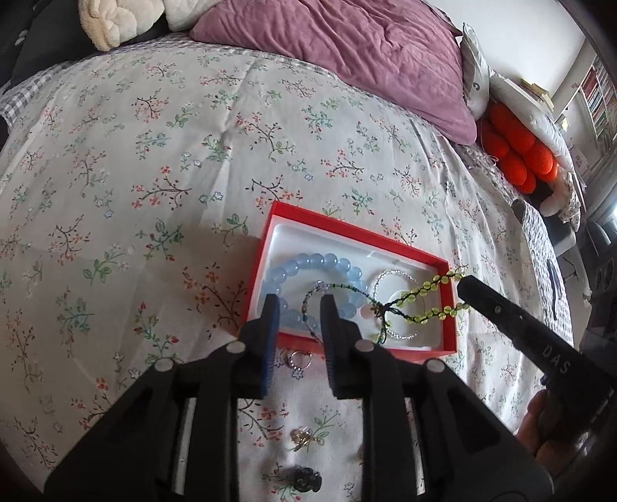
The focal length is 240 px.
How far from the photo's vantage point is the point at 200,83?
9.91 inches

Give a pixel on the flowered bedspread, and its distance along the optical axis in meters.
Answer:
[154, 155], 0.206 meters

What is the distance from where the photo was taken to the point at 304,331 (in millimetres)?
141

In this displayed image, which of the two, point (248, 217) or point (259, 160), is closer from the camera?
point (248, 217)

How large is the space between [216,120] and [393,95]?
0.443 meters

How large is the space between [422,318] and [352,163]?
0.207 metres

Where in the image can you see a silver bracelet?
(393, 276)

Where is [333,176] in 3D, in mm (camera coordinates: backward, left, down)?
(-276, -43, -80)

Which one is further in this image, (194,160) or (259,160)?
(259,160)

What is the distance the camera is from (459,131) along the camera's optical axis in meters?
0.516

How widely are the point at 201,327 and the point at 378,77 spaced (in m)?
0.584

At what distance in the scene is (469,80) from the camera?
1.563ft

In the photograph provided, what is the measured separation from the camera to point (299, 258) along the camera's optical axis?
17.0 centimetres

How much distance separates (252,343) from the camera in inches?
3.21

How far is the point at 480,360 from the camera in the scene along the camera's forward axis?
0.715 feet

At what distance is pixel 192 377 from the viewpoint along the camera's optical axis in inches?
2.59

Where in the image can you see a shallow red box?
[447,305]

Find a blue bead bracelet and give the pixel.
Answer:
(309, 263)

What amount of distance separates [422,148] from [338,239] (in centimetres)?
30.3

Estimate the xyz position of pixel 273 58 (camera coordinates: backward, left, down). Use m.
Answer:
(-0.342, 0.047, -0.343)

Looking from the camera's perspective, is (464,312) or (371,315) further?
(464,312)
